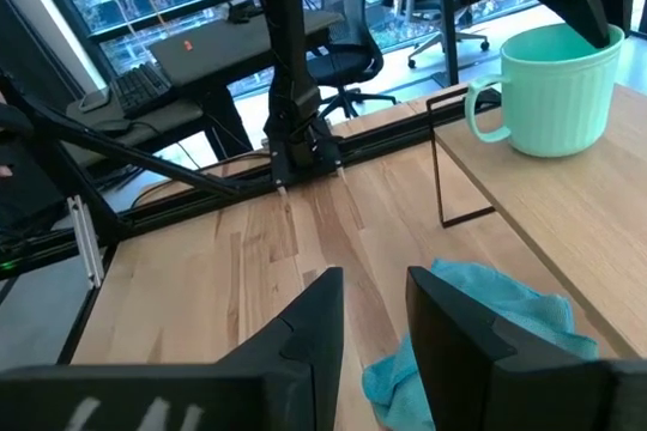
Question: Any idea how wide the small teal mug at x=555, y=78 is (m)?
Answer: 0.093 meters

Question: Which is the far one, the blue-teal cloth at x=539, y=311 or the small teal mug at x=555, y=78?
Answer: the blue-teal cloth

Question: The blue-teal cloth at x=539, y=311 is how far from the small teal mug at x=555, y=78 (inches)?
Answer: 8.3 inches

